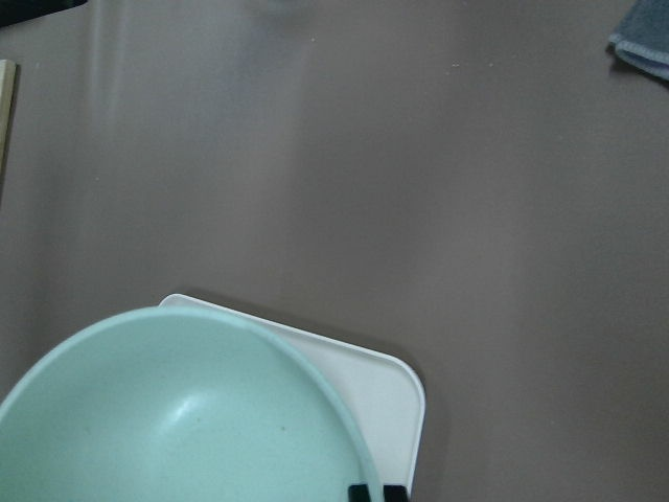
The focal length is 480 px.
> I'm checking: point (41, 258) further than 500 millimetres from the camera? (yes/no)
Yes.
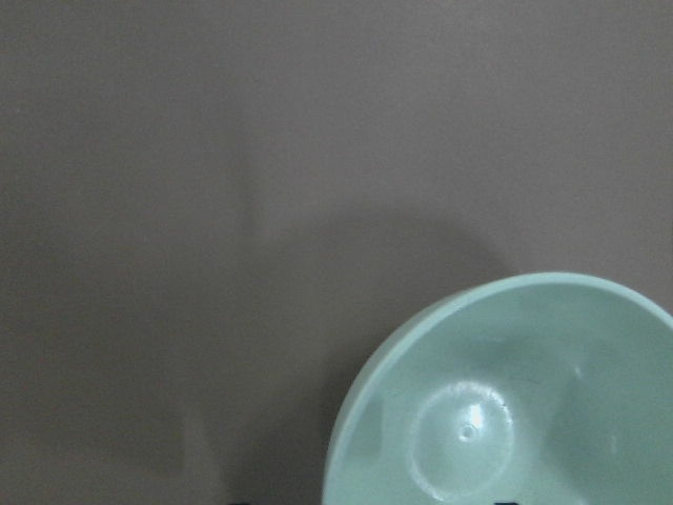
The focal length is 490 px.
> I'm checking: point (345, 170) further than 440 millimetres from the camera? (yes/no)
No.
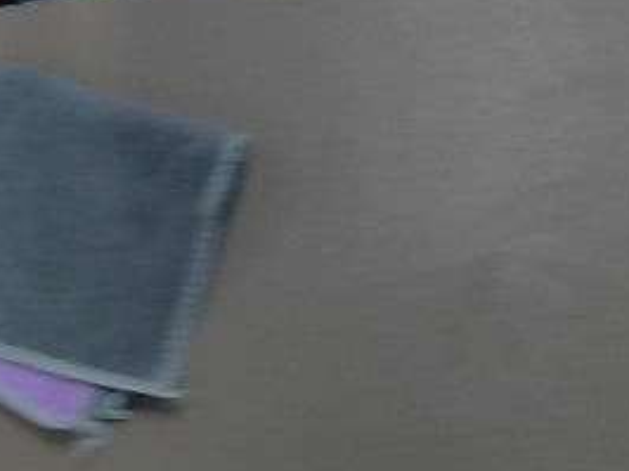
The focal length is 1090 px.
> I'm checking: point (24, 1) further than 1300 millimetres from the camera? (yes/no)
No.
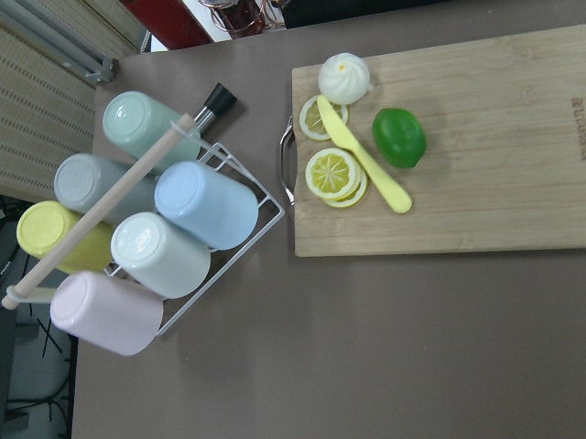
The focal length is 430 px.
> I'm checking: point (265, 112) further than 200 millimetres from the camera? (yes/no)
Yes.
